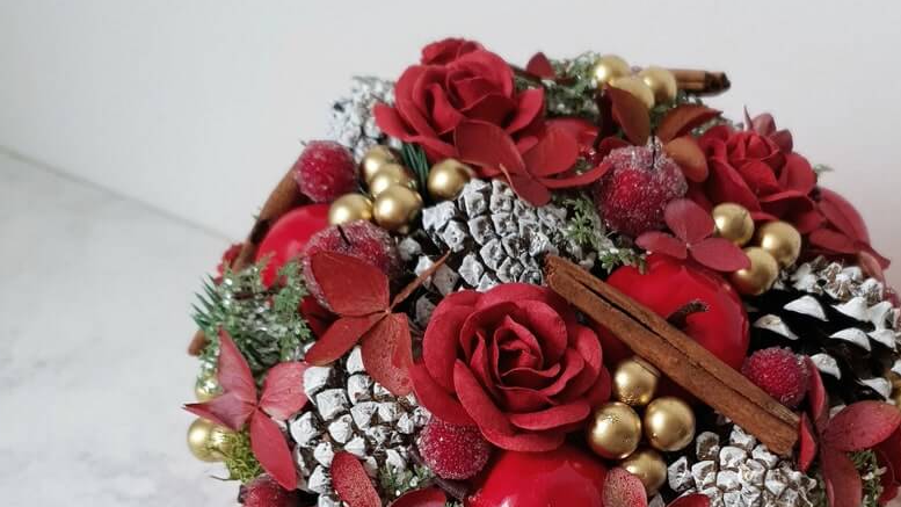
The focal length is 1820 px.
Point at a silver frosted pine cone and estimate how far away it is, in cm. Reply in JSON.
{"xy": [351, 427], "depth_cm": 41.7}
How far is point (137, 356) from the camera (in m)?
0.677
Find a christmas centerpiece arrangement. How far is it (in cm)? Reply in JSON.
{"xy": [551, 463], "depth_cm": 41.2}
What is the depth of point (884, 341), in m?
0.451
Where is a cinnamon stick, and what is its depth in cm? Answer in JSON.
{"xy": [674, 355], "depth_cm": 42.5}
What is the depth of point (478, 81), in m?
0.463
